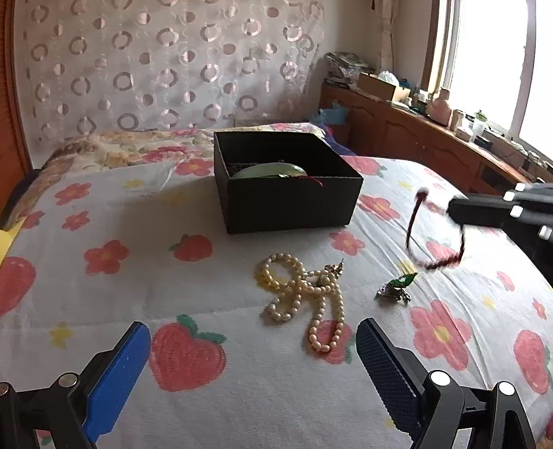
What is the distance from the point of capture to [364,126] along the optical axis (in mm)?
1780

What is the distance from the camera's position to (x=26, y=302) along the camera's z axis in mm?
141

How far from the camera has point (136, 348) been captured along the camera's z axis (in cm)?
8.6

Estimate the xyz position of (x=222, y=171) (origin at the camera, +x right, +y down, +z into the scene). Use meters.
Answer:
(-0.049, -0.049, 0.244)

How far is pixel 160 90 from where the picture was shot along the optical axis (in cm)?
166.2

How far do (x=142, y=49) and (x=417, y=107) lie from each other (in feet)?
6.335

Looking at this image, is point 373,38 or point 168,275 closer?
point 168,275

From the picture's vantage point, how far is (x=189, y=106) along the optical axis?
72.09 inches

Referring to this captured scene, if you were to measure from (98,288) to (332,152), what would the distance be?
265 mm

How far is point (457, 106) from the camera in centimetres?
137.3

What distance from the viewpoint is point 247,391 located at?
13.1 cm

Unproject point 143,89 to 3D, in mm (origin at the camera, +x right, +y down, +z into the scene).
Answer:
(-921, -992, 1599)

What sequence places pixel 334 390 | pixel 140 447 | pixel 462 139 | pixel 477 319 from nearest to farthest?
pixel 140 447, pixel 334 390, pixel 477 319, pixel 462 139

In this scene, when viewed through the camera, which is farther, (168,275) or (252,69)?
(252,69)

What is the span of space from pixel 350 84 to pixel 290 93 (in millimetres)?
492

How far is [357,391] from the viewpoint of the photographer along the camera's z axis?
0.137 meters

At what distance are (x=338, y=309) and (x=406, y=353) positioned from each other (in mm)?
108

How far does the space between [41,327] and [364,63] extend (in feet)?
8.222

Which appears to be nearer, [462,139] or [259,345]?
[259,345]

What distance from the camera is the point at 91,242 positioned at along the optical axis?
0.209 meters

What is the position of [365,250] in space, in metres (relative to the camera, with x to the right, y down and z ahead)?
(0.085, 0.024, 0.248)

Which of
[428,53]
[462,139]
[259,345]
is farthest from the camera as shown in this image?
[428,53]

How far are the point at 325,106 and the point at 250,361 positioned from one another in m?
2.302
